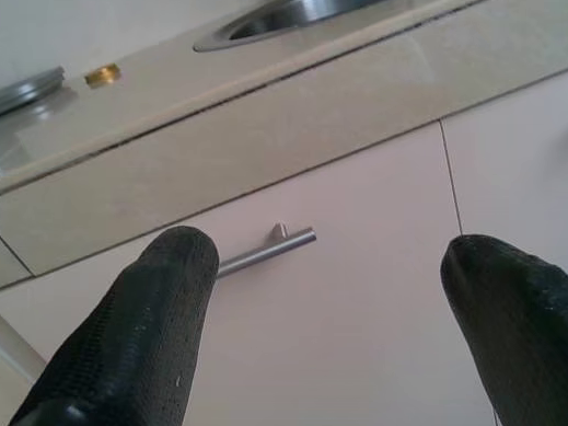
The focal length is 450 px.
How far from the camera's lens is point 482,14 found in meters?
0.285

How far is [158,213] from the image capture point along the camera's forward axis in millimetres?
328

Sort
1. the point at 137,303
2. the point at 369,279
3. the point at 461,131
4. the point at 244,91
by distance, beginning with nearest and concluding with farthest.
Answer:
the point at 137,303, the point at 244,91, the point at 461,131, the point at 369,279

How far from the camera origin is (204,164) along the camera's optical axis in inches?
12.33

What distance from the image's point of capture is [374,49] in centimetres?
28.8

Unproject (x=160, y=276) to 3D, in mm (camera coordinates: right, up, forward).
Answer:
(-21, -11, 77)

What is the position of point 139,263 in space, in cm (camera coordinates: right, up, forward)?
(-2.6, -0.9, 8.3)

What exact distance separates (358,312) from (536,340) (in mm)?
358

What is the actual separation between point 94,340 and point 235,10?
0.836 meters

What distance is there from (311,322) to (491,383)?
337mm

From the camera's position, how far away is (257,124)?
30.3 centimetres

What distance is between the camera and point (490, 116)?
330 mm

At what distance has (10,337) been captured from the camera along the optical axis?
14.66 inches

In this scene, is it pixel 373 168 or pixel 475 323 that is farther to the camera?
pixel 373 168

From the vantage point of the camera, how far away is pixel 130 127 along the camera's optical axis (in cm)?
29.6

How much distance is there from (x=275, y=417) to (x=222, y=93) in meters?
0.344

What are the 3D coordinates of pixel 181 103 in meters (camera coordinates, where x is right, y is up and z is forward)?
(-0.068, 0.072, 0.295)

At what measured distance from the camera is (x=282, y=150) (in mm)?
317

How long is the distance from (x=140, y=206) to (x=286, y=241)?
0.353 feet

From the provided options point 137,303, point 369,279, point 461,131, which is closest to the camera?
point 137,303

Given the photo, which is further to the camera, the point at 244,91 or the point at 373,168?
the point at 373,168

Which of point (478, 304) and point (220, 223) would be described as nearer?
point (478, 304)

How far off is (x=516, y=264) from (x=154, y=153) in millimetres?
264
